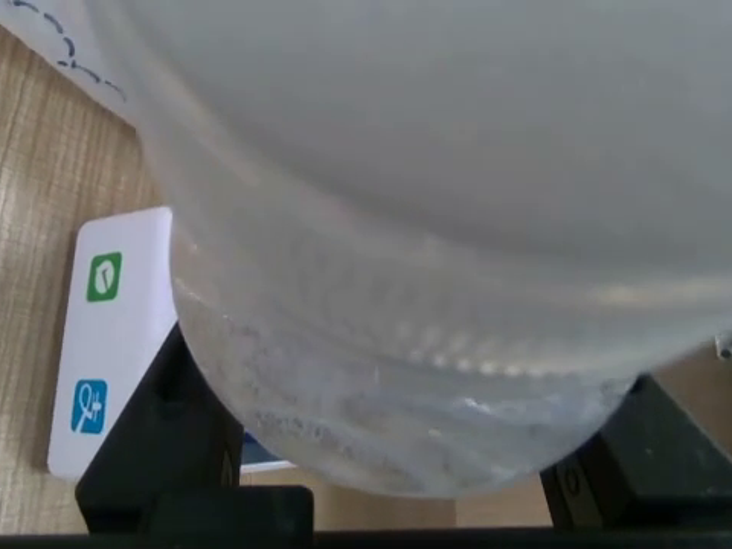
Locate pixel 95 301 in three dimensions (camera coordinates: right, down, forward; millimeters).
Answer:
(-101, 10, 179)

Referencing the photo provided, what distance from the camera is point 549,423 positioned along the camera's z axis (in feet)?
0.255

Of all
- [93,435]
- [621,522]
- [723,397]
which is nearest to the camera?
[621,522]

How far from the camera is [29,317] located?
0.175m

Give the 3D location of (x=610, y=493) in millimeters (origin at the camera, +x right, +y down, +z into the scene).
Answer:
(34, 31, 73)

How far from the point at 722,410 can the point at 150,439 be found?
307mm

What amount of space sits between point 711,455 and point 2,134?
0.221 m

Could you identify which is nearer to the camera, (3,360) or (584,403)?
(584,403)

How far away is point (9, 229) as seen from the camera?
0.172 meters

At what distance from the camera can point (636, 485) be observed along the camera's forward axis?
0.228 feet

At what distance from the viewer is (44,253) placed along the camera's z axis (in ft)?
0.598

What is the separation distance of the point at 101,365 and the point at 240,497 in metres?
0.131

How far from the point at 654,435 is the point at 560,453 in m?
0.013

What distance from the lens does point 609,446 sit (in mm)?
74

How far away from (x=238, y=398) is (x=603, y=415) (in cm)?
5.6

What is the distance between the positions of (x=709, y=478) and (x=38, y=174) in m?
0.217

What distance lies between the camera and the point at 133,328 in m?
0.169

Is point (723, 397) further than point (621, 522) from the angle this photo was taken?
Yes

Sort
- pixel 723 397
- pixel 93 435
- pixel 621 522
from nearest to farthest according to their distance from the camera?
1. pixel 621 522
2. pixel 93 435
3. pixel 723 397

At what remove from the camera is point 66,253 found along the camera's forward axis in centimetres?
19.0

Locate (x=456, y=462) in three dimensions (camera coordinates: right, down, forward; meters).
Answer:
(0.014, 0.029, 0.079)

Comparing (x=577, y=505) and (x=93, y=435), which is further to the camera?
(x=93, y=435)

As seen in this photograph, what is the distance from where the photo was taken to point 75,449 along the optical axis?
166 mm
